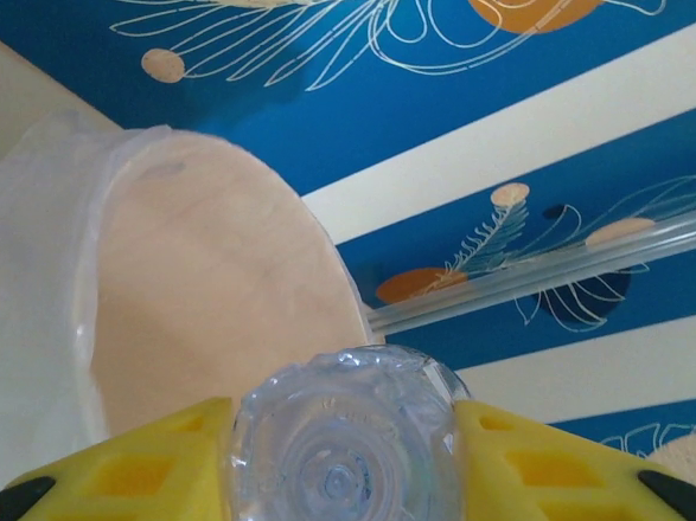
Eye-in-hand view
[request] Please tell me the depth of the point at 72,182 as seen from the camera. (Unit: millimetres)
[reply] 189 mm
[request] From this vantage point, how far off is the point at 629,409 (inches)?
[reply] 27.0 in
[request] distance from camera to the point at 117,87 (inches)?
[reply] 16.2 in
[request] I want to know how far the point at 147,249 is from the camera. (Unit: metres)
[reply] 0.356 m
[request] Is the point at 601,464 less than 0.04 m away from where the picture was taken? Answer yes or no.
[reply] no
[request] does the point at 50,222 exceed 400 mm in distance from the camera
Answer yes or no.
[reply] no
